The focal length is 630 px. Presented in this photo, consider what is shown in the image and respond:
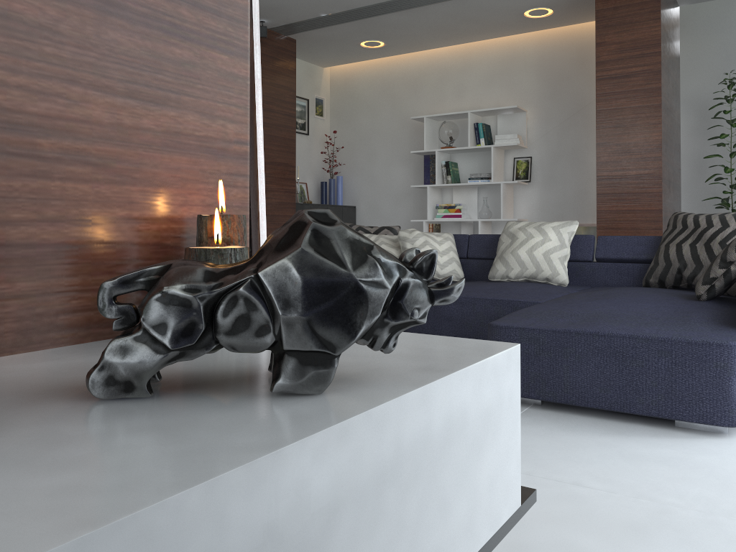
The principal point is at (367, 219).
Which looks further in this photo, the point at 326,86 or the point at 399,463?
the point at 326,86

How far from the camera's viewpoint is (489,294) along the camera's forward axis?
10.9ft

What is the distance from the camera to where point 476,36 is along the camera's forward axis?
6271 millimetres

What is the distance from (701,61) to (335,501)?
586 cm

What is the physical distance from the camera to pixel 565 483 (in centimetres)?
159

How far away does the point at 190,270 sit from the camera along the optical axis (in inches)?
19.7

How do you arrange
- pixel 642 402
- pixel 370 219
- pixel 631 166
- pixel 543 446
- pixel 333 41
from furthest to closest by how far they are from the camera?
pixel 370 219, pixel 333 41, pixel 631 166, pixel 642 402, pixel 543 446

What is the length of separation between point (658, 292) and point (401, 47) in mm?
4360

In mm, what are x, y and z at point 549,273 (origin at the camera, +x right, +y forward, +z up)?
(1051, 3676, -313)

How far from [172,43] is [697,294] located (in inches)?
103

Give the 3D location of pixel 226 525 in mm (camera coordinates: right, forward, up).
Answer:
(-77, 344, -166)

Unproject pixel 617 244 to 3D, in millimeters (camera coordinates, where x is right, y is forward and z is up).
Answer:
(1496, 3812, -148)

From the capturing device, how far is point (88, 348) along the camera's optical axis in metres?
0.70

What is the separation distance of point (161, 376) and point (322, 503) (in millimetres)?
209

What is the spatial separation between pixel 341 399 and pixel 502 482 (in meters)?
0.29

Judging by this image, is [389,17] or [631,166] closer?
[631,166]

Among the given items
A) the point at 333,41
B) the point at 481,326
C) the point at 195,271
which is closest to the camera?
the point at 195,271

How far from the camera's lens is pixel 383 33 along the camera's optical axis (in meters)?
6.18

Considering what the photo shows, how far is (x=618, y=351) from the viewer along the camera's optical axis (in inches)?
82.7

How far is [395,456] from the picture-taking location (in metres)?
0.50

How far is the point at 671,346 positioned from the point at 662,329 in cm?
12

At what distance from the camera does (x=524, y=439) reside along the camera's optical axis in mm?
1929

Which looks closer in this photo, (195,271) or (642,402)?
(195,271)
